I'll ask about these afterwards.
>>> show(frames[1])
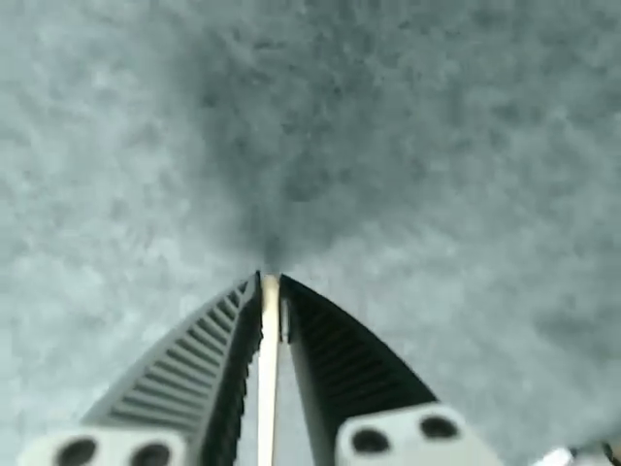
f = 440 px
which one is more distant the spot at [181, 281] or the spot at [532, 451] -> spot at [532, 451]
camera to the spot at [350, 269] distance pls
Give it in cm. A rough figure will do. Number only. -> 14
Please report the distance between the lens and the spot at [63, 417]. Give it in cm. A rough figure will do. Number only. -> 15
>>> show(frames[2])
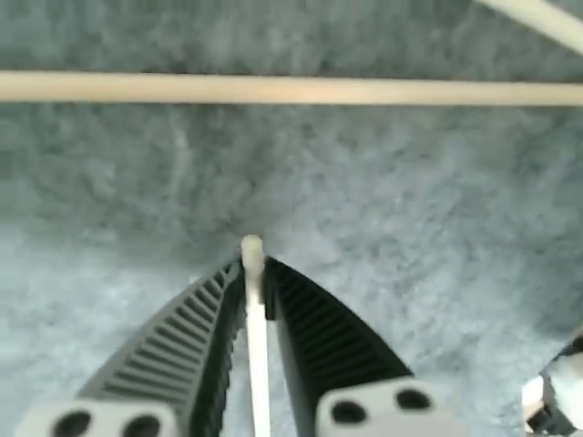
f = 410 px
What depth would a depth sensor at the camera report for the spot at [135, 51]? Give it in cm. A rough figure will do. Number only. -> 11
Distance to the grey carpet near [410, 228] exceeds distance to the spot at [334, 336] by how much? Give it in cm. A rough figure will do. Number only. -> 6
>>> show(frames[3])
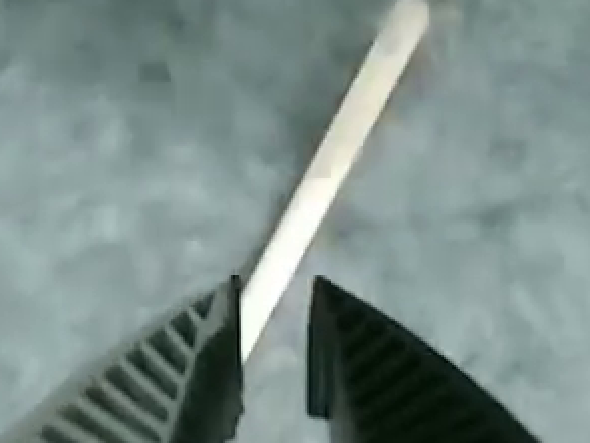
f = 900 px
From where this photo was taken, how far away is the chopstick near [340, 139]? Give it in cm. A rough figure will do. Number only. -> 17
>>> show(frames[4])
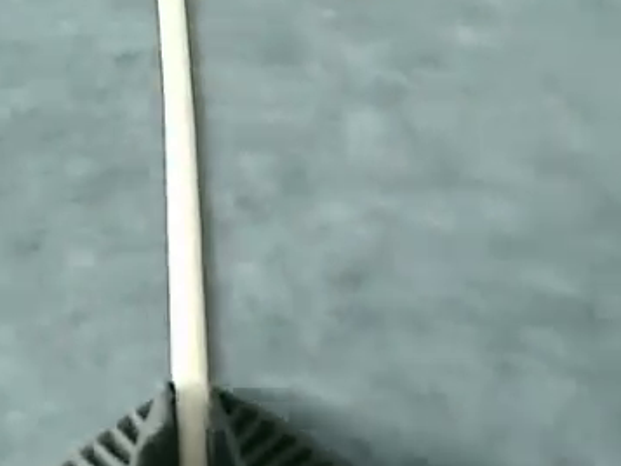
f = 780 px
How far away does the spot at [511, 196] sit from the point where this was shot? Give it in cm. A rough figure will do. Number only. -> 13
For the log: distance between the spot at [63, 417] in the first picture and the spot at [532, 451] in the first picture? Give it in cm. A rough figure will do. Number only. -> 19
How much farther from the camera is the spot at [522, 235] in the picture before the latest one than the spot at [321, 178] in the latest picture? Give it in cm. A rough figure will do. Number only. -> 3
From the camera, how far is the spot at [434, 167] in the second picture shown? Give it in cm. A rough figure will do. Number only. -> 14
